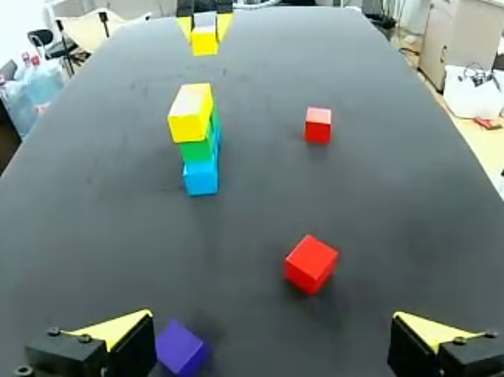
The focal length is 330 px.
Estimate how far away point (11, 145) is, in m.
1.564
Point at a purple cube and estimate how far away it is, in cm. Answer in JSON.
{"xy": [182, 352], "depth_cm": 20.2}
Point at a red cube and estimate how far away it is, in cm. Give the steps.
Position in the image: (312, 261)
Endpoints: (294, 285), (325, 244)
Size in the image = √((325 − 294)² + (285 − 244)²) = 51 px
Real size ≈ 4.1 cm
Distance from the camera = focal length × real size / size in the image = 330 × 4.1 / 51 = 26.5 cm
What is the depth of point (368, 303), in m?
0.252
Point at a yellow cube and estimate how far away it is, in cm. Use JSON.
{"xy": [191, 106], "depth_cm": 29.3}
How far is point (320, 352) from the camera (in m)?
0.227
